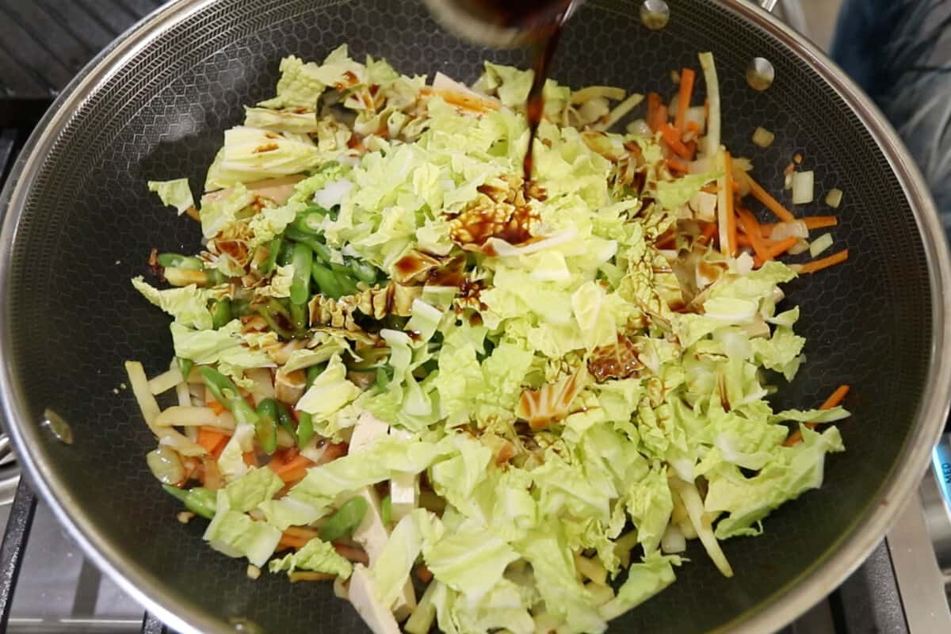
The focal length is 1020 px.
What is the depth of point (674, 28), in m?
0.389
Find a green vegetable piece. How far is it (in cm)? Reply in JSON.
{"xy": [228, 395], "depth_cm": 34.8}
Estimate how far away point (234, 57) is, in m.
0.388
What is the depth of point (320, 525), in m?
0.330
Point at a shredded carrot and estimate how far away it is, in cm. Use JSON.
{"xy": [729, 204], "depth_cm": 37.8}
